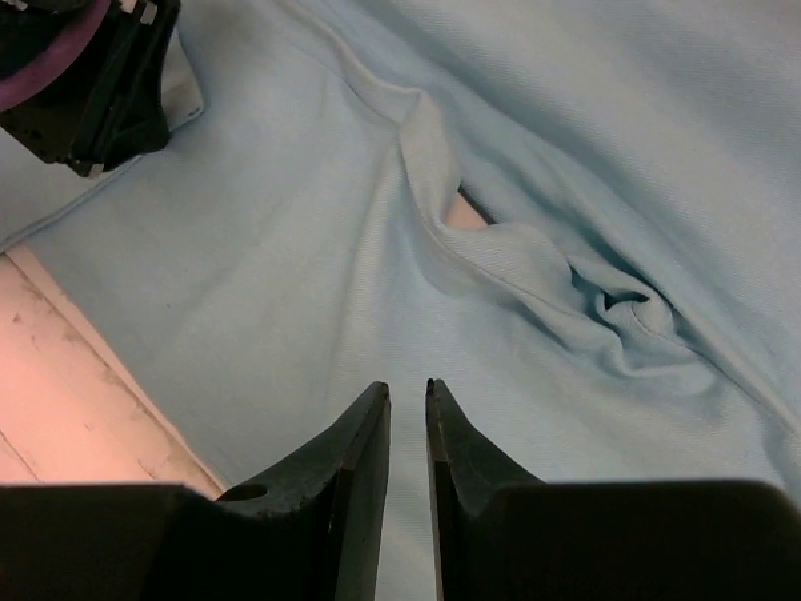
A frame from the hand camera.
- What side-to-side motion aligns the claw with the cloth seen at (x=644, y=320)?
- 0.112 metres to the right
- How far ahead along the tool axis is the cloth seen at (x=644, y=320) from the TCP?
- roughly 0.085 metres
